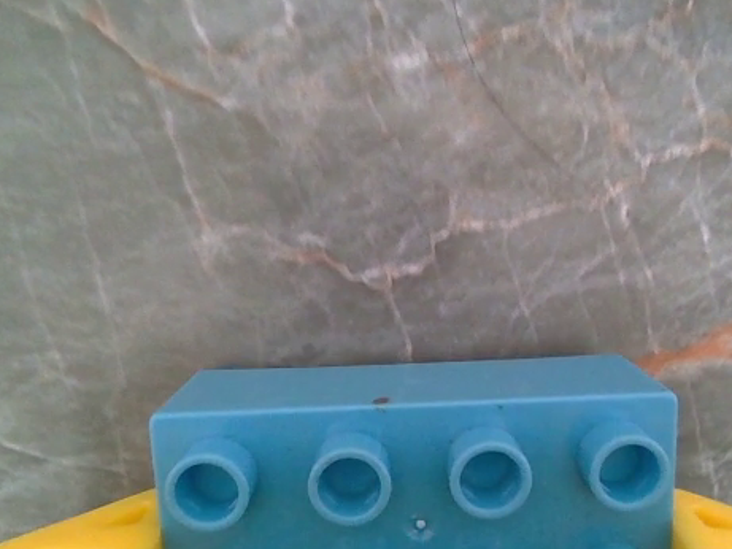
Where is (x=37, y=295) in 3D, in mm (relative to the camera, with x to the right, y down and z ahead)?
(-48, 3, 95)

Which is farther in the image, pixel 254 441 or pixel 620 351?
pixel 620 351

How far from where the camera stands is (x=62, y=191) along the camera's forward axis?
94 mm

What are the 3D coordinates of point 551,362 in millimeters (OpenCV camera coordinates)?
(27, 13, 89)

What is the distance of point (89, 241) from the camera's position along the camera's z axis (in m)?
0.095

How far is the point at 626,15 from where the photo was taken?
9.2 centimetres

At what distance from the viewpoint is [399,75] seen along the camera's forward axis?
0.093 meters

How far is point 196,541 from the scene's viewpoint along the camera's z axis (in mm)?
77

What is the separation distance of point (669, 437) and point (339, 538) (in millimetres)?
43

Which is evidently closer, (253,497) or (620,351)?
(253,497)

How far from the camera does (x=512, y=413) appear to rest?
75 mm

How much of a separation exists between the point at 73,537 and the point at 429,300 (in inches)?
2.22

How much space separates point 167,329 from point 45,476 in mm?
30

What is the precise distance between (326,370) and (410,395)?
17 millimetres

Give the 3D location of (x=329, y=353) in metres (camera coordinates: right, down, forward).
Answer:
(-0.005, 0.012, 0.097)

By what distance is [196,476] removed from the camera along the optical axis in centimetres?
7.8

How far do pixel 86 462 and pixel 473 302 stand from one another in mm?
65

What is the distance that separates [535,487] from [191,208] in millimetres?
62

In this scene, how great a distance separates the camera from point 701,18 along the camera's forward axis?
9.2 cm

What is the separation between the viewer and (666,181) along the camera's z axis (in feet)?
0.310
